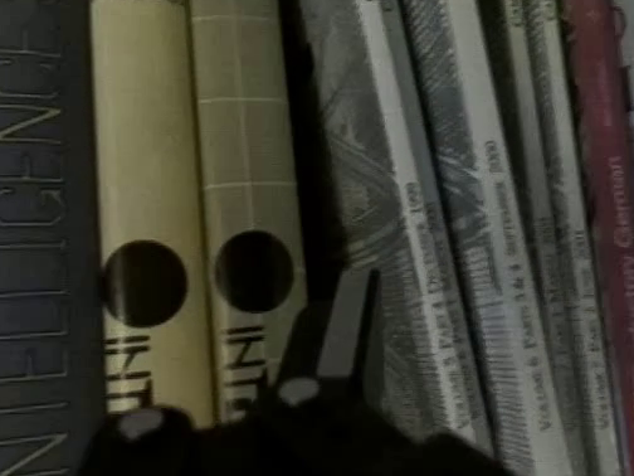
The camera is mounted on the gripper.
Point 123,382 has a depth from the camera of 24.1 centimeters.
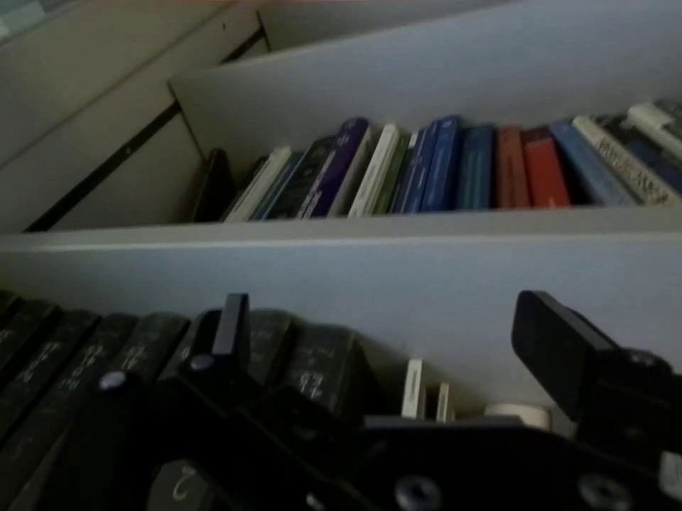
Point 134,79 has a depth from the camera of 66.3 centimeters.
